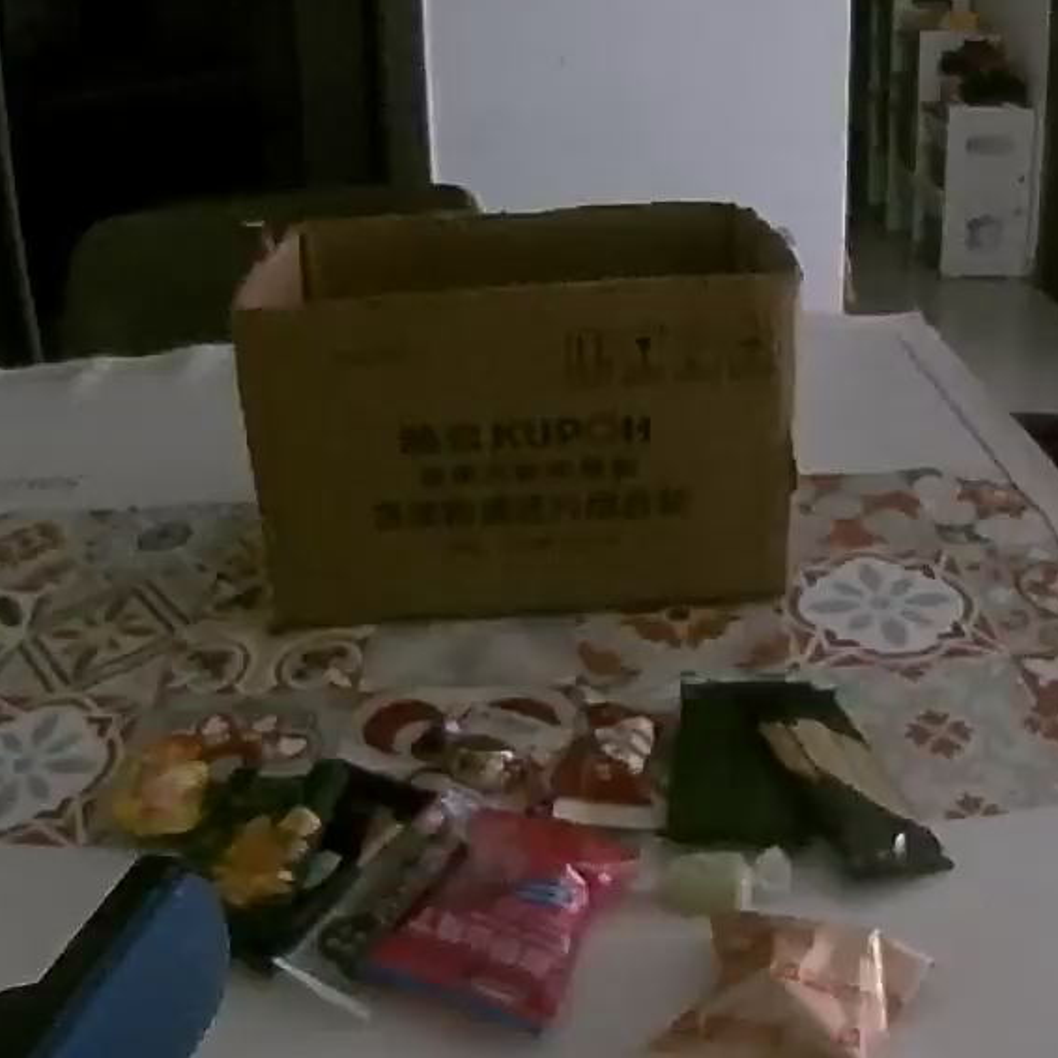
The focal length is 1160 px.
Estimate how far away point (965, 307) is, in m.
3.480
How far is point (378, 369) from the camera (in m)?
0.443
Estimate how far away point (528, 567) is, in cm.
49.5
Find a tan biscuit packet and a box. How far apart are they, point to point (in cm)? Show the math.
Tan biscuit packet: at (778, 1043), depth ≈ 26.6 cm
Box: at (488, 410), depth ≈ 45.7 cm
Offset in the image plane ≈ 20.3 cm
Depth offset = 45.7 − 26.6 = 19.1 cm
Distance = √(offset in the image plane² + depth offset²) = √(20.3² + 19.1²) = 27.9 cm
